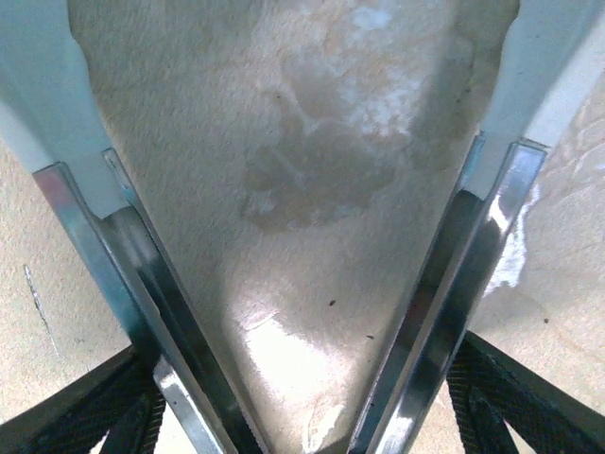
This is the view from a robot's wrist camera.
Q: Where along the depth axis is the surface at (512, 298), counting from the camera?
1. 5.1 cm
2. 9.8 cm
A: 2
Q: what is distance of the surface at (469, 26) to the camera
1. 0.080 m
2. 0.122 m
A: 1
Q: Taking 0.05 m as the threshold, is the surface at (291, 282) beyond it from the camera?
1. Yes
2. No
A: 1
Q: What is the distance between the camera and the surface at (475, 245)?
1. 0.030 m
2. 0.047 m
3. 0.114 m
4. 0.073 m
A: 4
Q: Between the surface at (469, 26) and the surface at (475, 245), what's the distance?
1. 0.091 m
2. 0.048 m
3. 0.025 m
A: 2
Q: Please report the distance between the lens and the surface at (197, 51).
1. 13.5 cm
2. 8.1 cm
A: 2
